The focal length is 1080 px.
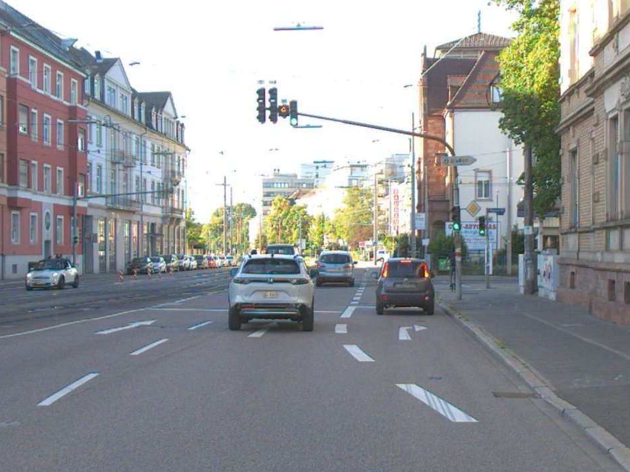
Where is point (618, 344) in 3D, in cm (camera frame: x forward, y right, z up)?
(1688, 481, -164)

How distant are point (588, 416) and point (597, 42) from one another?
16.2 m

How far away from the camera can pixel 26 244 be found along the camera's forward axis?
7243cm

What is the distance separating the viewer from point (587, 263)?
2902 cm

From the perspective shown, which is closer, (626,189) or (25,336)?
(25,336)

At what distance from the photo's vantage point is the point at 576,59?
105 feet

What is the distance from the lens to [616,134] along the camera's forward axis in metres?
23.8

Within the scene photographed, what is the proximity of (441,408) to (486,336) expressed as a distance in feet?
29.5

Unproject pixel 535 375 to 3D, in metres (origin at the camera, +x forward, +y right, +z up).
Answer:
(13.39, 2.77, -1.67)

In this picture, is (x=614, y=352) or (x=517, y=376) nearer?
(x=517, y=376)

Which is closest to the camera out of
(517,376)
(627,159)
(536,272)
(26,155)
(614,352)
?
(517,376)

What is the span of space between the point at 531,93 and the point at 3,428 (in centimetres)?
2865

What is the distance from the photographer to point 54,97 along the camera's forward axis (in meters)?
78.9

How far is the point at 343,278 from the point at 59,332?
3041 centimetres

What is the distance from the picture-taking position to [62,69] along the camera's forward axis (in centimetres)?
8105

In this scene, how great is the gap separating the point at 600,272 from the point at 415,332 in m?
5.50

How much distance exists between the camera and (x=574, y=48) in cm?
3190

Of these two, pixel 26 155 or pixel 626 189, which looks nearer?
pixel 626 189

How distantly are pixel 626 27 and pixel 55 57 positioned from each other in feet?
204

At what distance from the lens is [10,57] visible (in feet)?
229

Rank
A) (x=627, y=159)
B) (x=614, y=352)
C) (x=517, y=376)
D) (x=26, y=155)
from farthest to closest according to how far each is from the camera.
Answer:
1. (x=26, y=155)
2. (x=627, y=159)
3. (x=614, y=352)
4. (x=517, y=376)

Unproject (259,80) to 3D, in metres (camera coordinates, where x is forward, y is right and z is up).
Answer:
(36.36, -1.84, 4.97)

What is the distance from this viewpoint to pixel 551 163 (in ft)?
119
